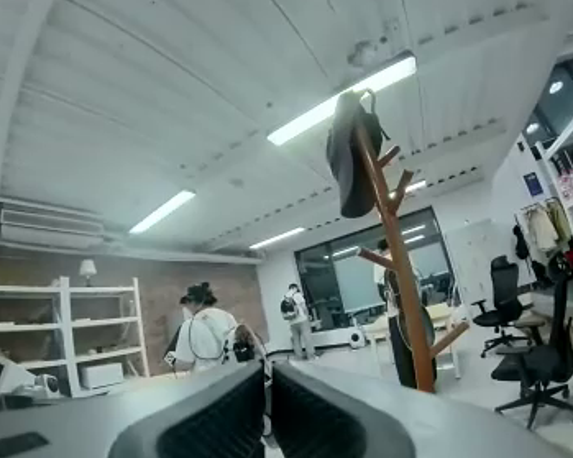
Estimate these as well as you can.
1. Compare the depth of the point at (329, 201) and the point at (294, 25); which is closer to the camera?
point at (294, 25)
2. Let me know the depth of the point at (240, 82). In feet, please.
5.7
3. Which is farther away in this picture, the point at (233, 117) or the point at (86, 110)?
point at (233, 117)
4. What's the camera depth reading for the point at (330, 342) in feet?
18.2
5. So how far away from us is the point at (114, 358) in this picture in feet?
9.4
